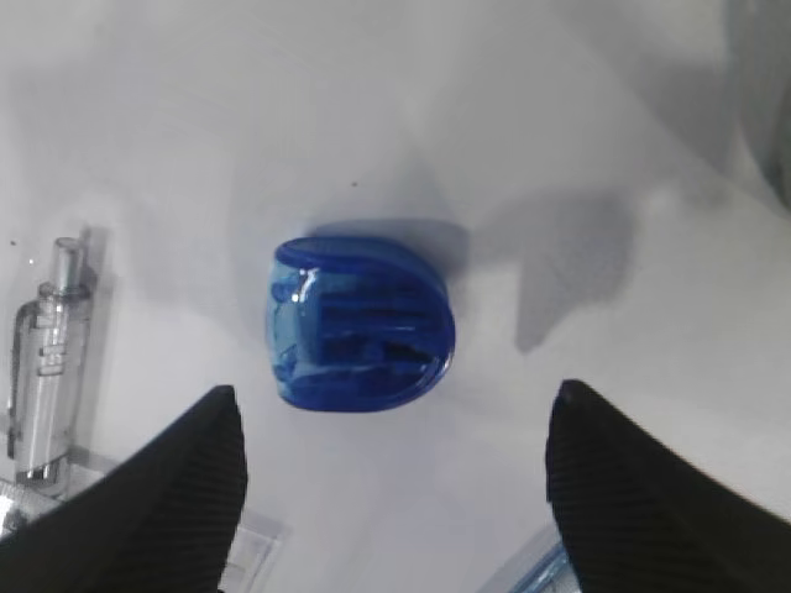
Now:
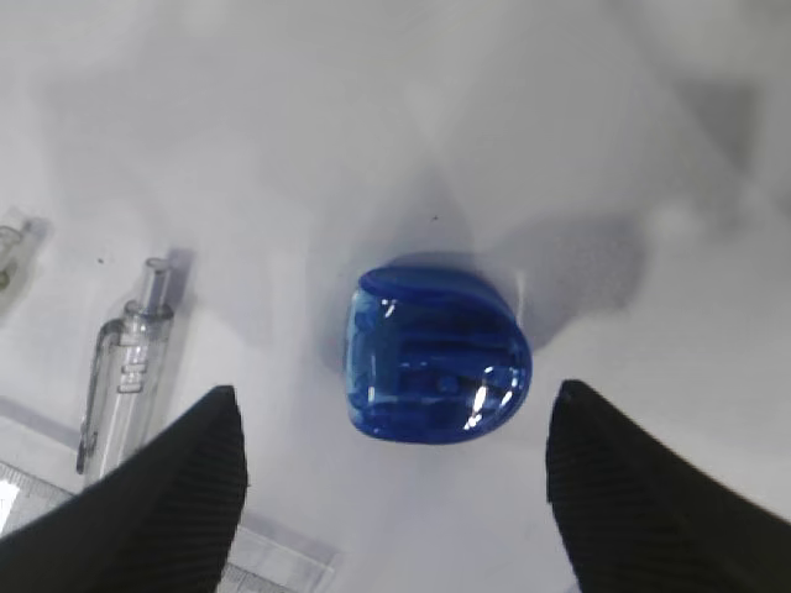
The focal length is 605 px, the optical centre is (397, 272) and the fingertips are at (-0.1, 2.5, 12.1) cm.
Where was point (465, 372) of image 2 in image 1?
[392, 339]
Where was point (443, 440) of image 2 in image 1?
[372, 408]
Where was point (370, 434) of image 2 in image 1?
[297, 405]
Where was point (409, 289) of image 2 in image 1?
[328, 258]
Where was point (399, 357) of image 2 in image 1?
[324, 327]
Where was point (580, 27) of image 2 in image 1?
out of view
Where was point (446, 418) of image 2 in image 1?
[375, 386]
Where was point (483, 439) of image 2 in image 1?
[412, 404]
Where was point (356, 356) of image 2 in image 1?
[278, 328]
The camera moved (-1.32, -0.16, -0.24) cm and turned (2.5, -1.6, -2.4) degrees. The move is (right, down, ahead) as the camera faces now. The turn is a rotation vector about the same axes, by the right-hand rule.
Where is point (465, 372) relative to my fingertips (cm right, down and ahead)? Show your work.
Same point in image 1: (392, 339)
Lens distortion: small
With the camera's turn undone = (392, 339) rotated by (-2.5, 1.6, 2.4) degrees = (406, 366)
Parallax in x = 406 - 465 = -59 px
Pixels from centre = 406 - 397 = 9 px
Depth = (focal length * move right - pixels from centre * move ahead) / parallax = (605 * (-1.32) - 9 * (-0.24)) / (-59) = (-798.6 - (-2.16)) / (-59) = -796.44 / (-59) = 13.5 cm
Right of the camera = (x - centre x) * depth / focal length = (465 - 397) * 13.5 / 605 = 1.5 cm
Down from the camera = (y - centre y) * depth / focal length = (372 - 272) * 13.5 / 605 = 2.2 cm
Offset = (right, down, depth) - fingertips = (1.5, 2.2, 13.5) - (-0.1, 2.5, 12.1) = (1.6, -0.3, 1.4) cm
Between the fingers? maybe
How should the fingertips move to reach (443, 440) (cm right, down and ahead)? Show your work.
Same point in image 1: (372, 408)
Lens distortion: small
With the camera's turn undone = (372, 408) rotated by (-2.5, 1.6, 2.4) degrees = (382, 435)
Parallax in x = 382 - 443 = -61 px
Pixels from centre = 382 - 397 = -15 px
Depth = (focal length * move right - pixels from centre * move ahead) / parallax = (605 * (-1.32) - (-15) * (-0.24)) / (-61) = (-798.6 - 3.6) / (-61) = -802.2 / (-61) = 13.2 cm
Right of the camera = (x - centre x) * depth / focal length = (443 - 397) * 13.2 / 605 = 1.0 cm
Down from the camera = (y - centre y) * depth / focal length = (440 - 272) * 13.2 / 605 = 3.7 cm
Offset = (right, down, depth) - fingertips = (1.0, 3.7, 13.2) - (-0.1, 2.5, 12.1) = (1.1, 1.2, 1.1) cm
Between the fingers? maybe
